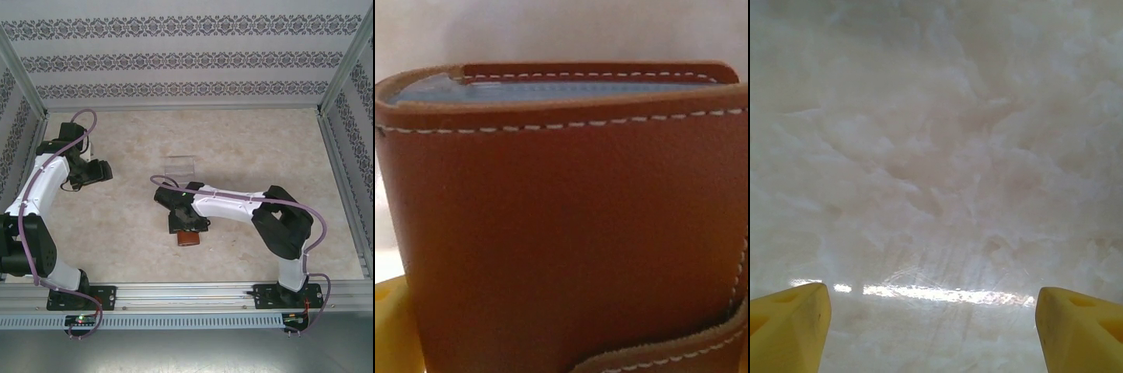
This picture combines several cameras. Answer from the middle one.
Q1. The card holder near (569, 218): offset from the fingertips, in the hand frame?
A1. 2 millimetres to the left, then 30 millimetres up, then 12 millimetres back

